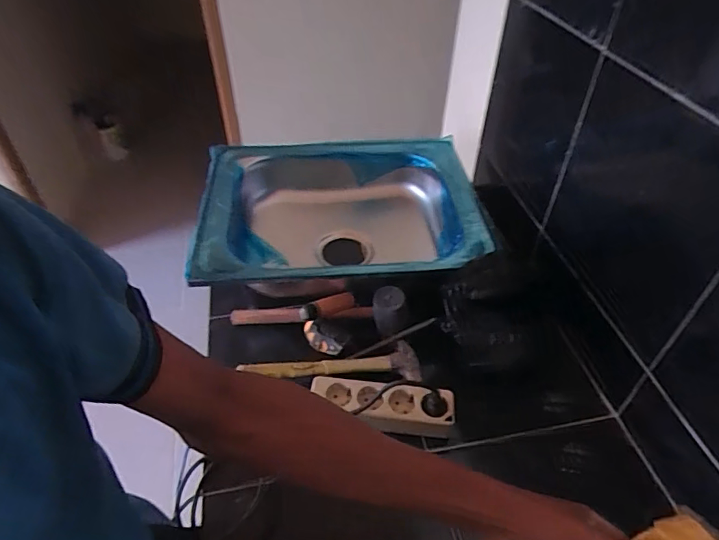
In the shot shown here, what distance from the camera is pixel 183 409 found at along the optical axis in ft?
1.186

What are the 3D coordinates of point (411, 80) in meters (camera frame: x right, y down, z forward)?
(0.105, -0.380, 0.963)

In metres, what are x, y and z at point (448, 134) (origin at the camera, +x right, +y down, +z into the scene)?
(0.207, -0.316, 1.117)

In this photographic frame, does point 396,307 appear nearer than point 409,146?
Yes

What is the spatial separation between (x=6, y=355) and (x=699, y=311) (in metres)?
0.634

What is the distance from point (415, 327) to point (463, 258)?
0.136 metres

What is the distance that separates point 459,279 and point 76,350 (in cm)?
56.9

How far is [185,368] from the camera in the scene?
0.364 meters

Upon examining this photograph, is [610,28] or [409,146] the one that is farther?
[409,146]

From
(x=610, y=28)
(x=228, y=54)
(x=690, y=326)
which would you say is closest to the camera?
(x=690, y=326)

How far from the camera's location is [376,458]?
0.408 meters

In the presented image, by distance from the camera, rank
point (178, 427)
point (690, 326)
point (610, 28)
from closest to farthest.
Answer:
point (178, 427)
point (690, 326)
point (610, 28)

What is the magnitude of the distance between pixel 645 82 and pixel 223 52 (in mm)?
1834

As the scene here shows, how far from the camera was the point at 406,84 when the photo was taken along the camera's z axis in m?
0.985

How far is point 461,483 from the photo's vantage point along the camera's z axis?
0.410 metres

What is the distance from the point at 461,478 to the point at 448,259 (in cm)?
42.4

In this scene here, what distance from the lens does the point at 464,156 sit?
1.170 m

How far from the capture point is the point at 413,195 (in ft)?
3.426

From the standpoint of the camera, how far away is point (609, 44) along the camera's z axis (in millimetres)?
659

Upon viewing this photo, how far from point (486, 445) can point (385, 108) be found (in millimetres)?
786

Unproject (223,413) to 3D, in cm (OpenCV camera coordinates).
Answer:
(-10.6, 11.2, 37.5)

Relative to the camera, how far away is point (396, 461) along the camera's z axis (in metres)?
0.409

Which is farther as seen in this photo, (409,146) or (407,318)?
(409,146)
